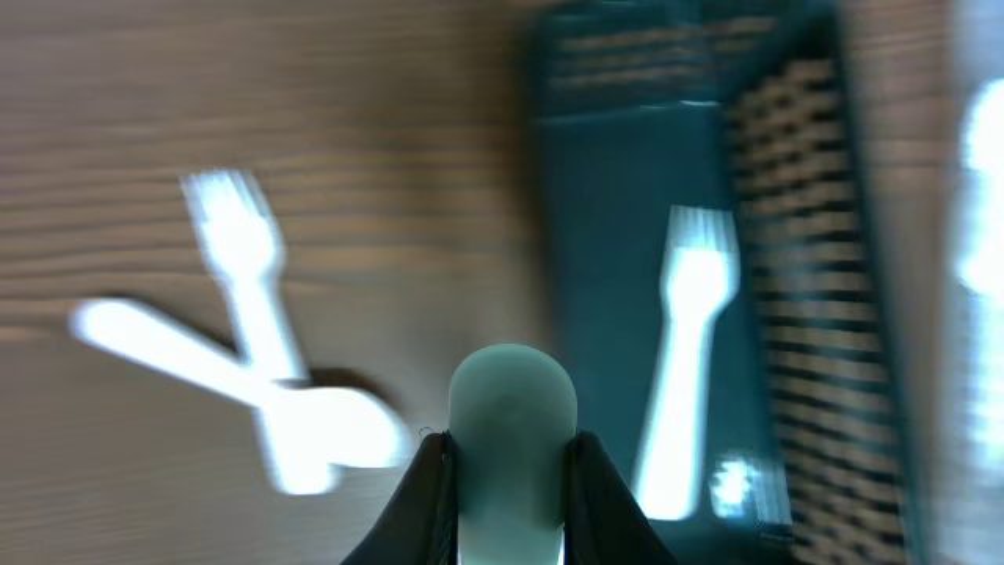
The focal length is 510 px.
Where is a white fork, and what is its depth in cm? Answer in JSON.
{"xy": [698, 289], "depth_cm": 26.4}
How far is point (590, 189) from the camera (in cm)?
26.3
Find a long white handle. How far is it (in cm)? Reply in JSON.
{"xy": [667, 477], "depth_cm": 26.4}
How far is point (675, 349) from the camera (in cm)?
26.3
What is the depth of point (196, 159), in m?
0.25
